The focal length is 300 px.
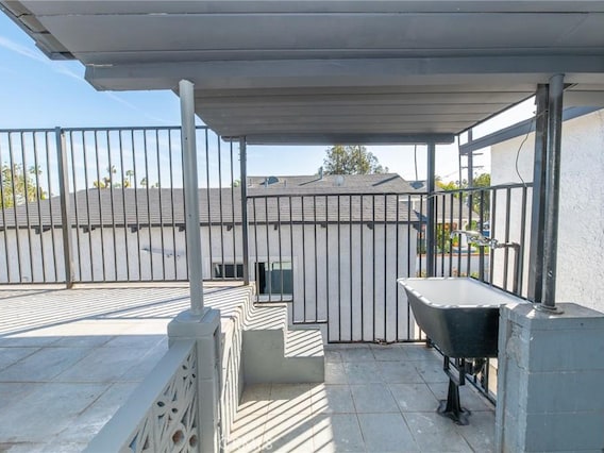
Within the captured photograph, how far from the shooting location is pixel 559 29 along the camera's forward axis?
1.17 m

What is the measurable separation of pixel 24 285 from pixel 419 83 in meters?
4.02

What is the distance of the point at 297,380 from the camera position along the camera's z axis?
2418 millimetres

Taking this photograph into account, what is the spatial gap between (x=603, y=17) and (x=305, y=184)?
821cm

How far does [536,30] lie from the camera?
118 cm

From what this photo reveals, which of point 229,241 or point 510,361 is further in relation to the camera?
point 229,241

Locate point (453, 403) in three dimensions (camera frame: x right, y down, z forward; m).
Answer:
(1.01, 1.18, 2.02)

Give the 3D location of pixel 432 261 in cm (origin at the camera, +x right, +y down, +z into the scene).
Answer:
(128, 34, 299)

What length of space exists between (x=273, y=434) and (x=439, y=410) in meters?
1.12

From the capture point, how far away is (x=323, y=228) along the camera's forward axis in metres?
5.95

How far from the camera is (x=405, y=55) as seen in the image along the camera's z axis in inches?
52.8

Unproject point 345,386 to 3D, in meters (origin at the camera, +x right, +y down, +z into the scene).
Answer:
(0.33, 1.24, 2.35)

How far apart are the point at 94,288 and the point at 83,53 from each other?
8.37 feet

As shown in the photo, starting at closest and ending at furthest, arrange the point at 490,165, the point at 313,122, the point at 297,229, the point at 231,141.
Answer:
1. the point at 313,122
2. the point at 231,141
3. the point at 490,165
4. the point at 297,229

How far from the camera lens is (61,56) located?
4.50ft

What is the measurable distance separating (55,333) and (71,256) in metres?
1.29

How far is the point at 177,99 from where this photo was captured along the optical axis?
177cm

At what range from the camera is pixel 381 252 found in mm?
5992

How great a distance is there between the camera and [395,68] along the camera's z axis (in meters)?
1.35

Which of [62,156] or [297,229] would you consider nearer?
[62,156]

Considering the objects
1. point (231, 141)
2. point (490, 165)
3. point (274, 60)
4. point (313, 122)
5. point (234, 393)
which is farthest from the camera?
point (490, 165)

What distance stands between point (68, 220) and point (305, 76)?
2839mm

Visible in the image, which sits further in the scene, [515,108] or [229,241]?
[229,241]
